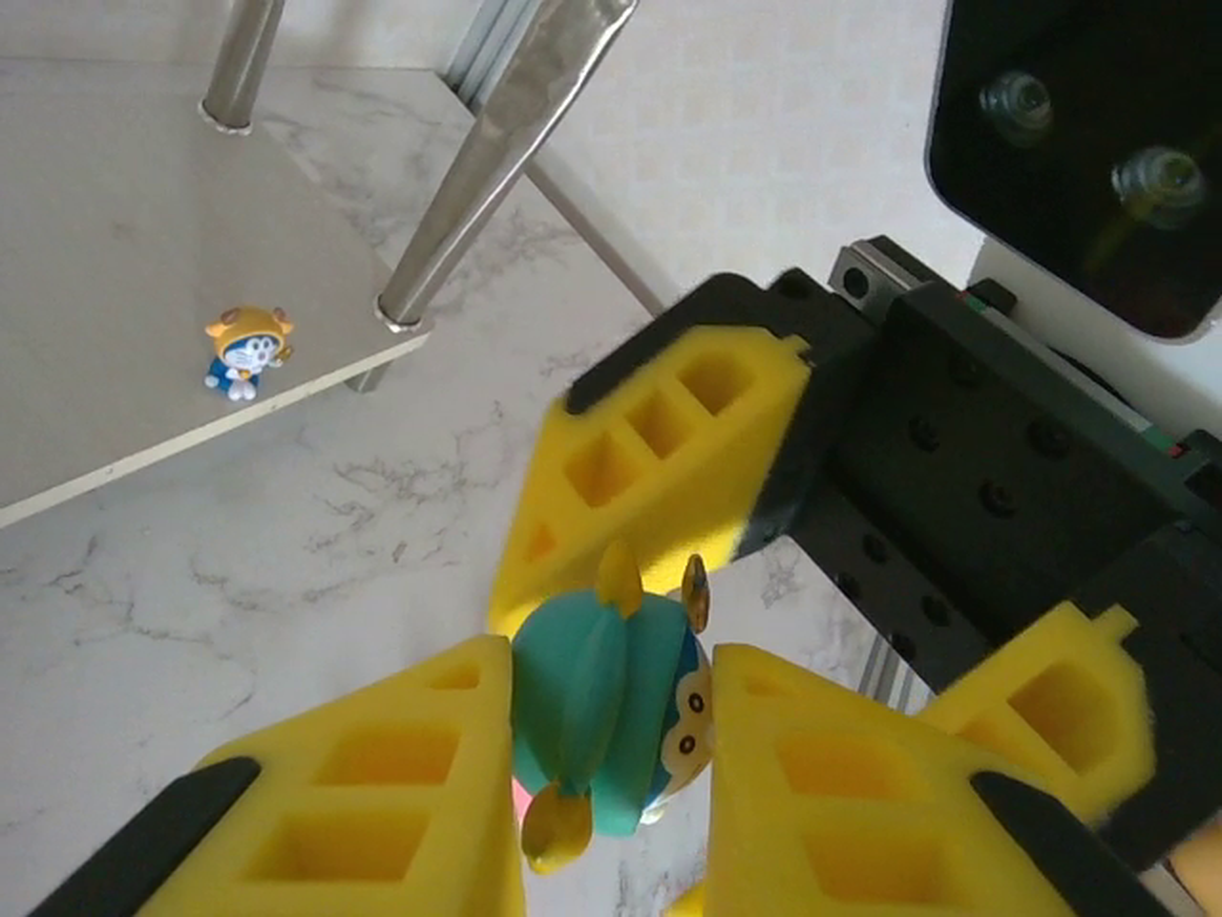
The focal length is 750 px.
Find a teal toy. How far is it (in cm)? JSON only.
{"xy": [613, 705], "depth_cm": 7.9}
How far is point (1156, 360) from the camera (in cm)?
11.1
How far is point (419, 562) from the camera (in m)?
0.436
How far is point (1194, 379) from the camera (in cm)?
10.8
